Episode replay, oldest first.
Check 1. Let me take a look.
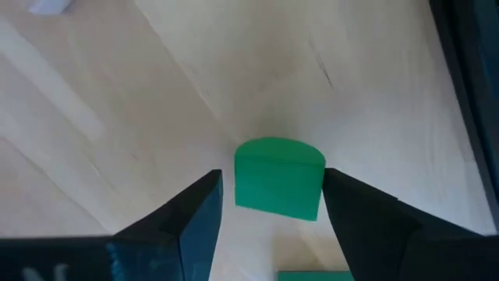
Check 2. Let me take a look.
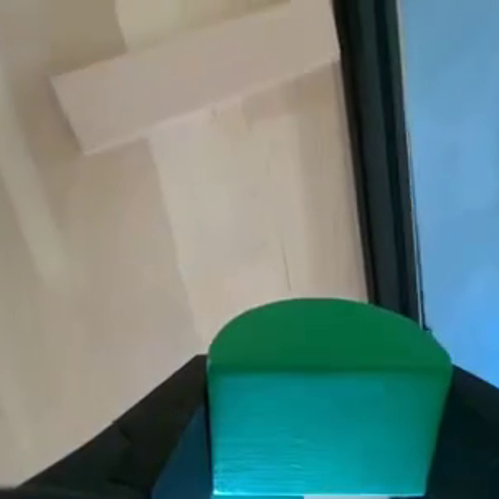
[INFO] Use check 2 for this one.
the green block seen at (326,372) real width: 3.8 centimeters
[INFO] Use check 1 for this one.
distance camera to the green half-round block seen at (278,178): 10.8 centimeters
